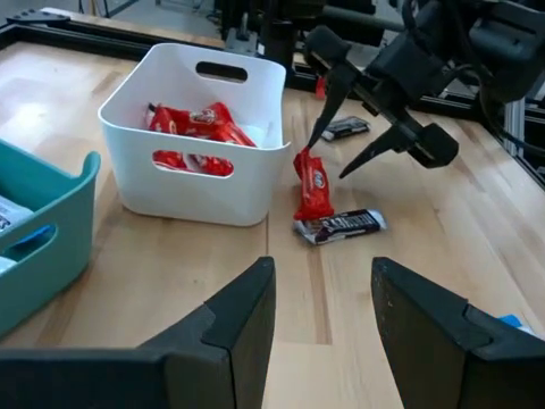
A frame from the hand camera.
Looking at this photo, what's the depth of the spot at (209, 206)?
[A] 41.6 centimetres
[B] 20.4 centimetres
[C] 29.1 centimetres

[C]

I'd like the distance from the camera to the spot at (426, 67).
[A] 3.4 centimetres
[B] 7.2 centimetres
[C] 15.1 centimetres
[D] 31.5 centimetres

[D]

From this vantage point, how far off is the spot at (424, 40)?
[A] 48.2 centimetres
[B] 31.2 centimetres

[B]

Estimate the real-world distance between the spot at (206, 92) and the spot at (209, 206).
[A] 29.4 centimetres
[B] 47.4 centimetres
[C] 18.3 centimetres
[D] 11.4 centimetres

[C]

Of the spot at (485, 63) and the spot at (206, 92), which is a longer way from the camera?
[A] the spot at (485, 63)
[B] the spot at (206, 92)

[B]

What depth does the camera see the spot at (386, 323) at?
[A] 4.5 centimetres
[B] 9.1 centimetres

[B]

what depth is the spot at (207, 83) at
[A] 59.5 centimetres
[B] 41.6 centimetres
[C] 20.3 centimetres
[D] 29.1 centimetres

[B]

